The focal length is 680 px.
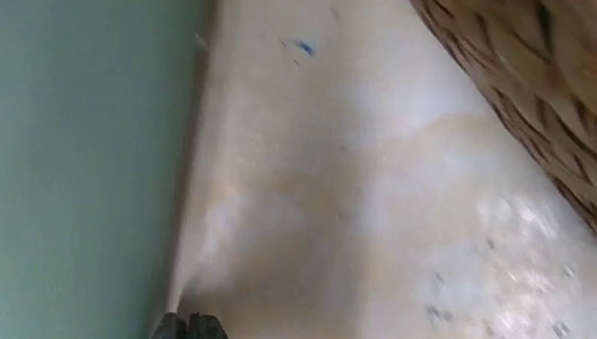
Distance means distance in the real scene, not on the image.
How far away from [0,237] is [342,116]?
0.071 meters

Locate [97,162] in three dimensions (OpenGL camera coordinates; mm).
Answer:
(-39, 1, -127)

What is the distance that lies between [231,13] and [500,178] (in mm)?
62

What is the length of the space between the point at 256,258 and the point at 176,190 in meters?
0.023

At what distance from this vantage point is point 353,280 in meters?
0.144

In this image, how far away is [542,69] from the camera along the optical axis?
2.98 inches

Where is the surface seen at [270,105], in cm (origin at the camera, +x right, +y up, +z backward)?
(-0.6, 1.3, -14.1)

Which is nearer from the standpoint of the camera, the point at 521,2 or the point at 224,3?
the point at 521,2

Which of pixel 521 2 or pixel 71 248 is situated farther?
pixel 71 248

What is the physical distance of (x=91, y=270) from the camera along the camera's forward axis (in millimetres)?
129

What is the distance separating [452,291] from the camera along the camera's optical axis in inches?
5.61

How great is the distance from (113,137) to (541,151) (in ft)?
0.247

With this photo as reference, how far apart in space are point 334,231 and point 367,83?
0.031 m

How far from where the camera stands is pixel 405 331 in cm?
14.4

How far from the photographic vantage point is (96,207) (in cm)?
12.8

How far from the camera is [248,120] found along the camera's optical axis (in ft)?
0.466

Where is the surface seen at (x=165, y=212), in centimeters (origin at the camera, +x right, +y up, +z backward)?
(-2.7, -0.9, -13.6)

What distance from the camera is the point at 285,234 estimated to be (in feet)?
0.474

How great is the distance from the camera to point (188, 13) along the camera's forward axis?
0.449 feet

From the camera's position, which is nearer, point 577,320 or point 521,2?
point 521,2
